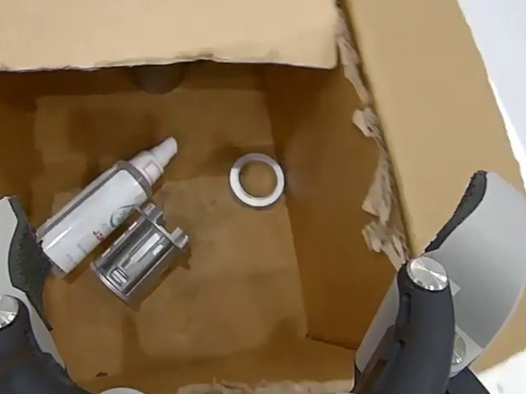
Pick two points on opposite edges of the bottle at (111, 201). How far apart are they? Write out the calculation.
Real span ≈ 3.9 cm
Edge pixels: (92, 181), (127, 219)
Span in pixels = √((127 − 92)² + (219 − 181)²) = 52 px
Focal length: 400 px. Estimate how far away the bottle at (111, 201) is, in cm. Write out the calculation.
Distance = focal length × real span / span in pixels = 400 × 3.9 / 52 = 30.0 cm
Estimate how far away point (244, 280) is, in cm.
33.1
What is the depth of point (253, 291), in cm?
33.0
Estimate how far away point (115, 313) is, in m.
0.304
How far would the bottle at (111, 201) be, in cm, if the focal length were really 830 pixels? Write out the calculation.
Distance = focal length × real span / span in pixels = 830 × 3.9 / 52 = 62.2 cm
